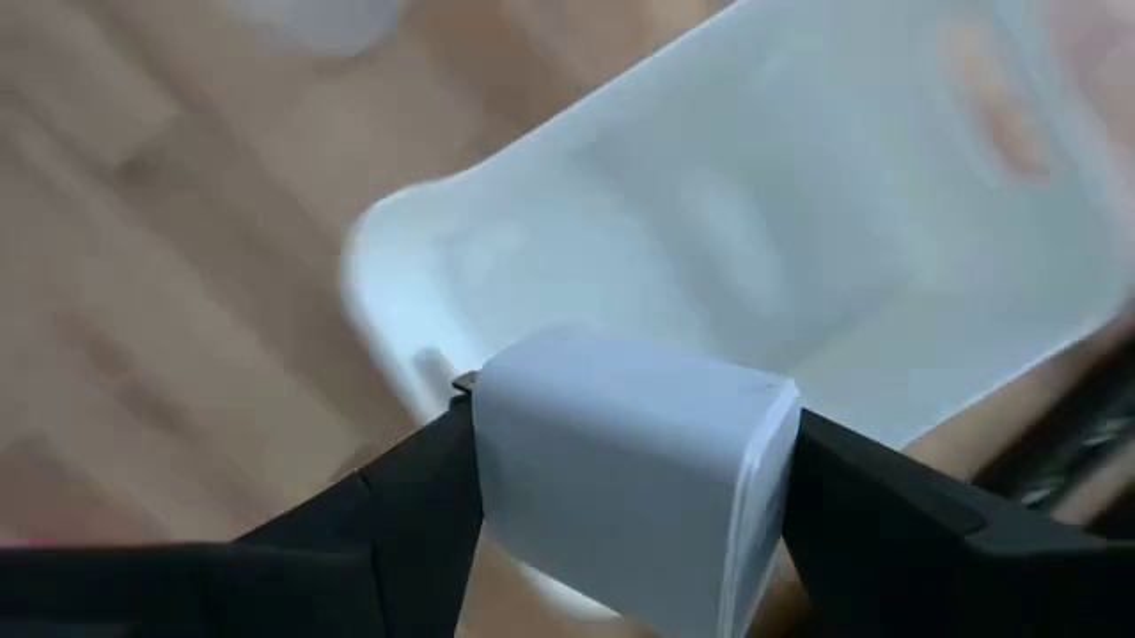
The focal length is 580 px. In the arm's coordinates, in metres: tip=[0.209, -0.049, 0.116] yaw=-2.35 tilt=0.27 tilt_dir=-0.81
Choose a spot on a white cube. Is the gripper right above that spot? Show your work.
White cube: pixel (619, 479)
Where the gripper would land: (633, 418)
Offset right in the image ≈ -0.004 m
Offset up in the image ≈ -0.001 m
Image right, in the arm's axes = (cos(yaw), sin(yaw)) = (cos(-2.35), sin(-2.35)) = (-0.703, -0.711)
Image up, in the arm's axes = (-sin(yaw), cos(yaw)) = (0.711, -0.703)
Move = offset right × image right + offset up × image up = -0.004 × (-0.703, -0.711) + (-0.001) × (0.711, -0.703) = (0.002, 0.004) m
Target = tip + move = (0.209, -0.049) + (0.002, 0.004) = (0.211, -0.045) m
Length of the move = √(0.002² + 0.004²) = 0.004 m
Lined up (within 0.02 m)? 0.004 < 0.02, so yes
